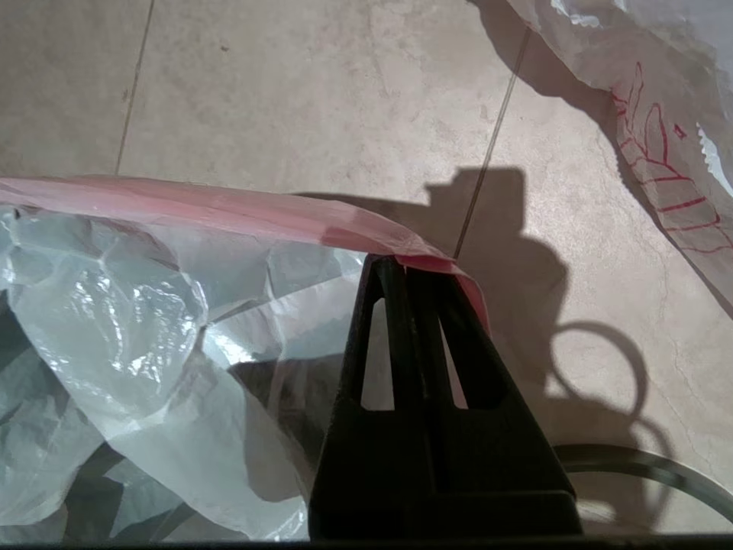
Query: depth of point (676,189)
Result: Estimated at 10.9 inches.
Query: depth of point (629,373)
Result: Estimated at 13.6 inches.
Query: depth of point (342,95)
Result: Estimated at 14.9 inches.
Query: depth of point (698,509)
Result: Estimated at 13.5 inches.
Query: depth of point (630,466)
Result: Estimated at 13.8 inches.
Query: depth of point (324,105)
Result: Estimated at 15.0 inches.
